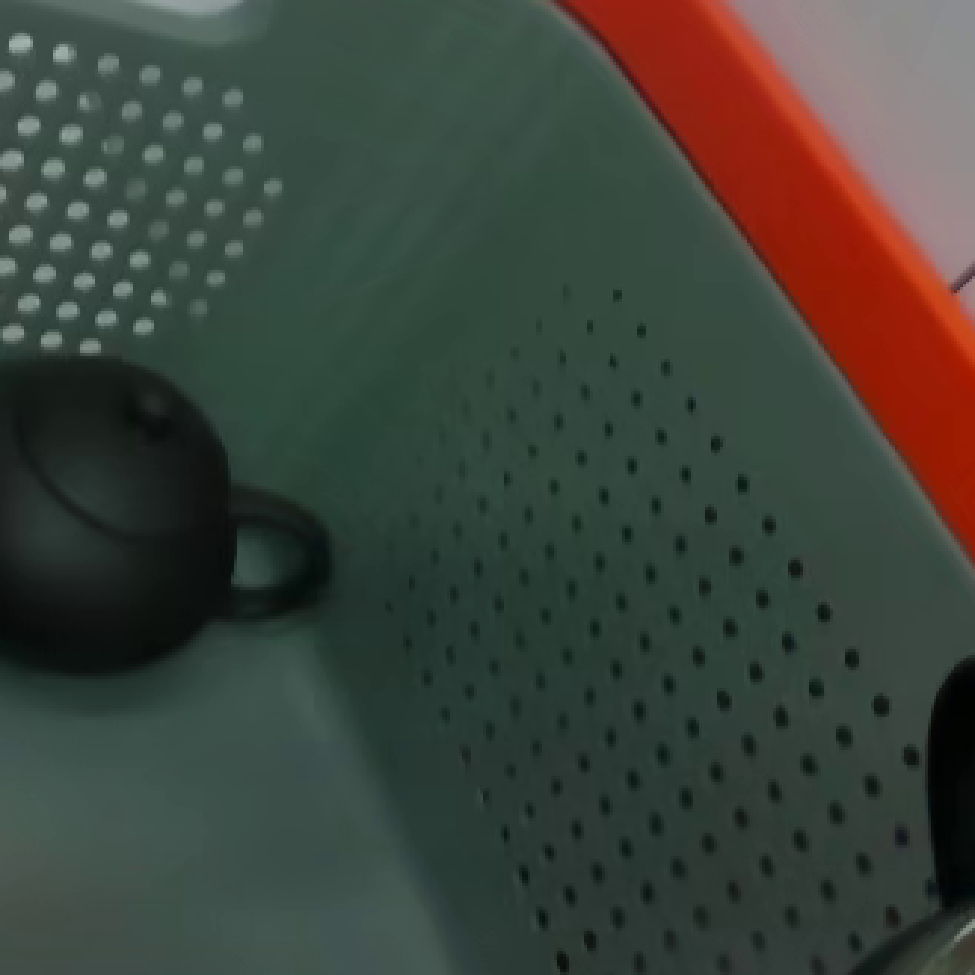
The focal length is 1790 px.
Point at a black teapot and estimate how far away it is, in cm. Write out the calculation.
Pixel: (72, 508)
Edges: (86, 356), (136, 663)
Span in the image = sqrt((136 - 86)^2 + (663 - 356)^2) = 311 px
Real span: about 7.3 cm
Depth = focal length * real span / span in the image = 1790 * 7.3 / 311 = 42.0 cm
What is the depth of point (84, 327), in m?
0.44
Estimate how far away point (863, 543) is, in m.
0.33
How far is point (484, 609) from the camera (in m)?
0.42
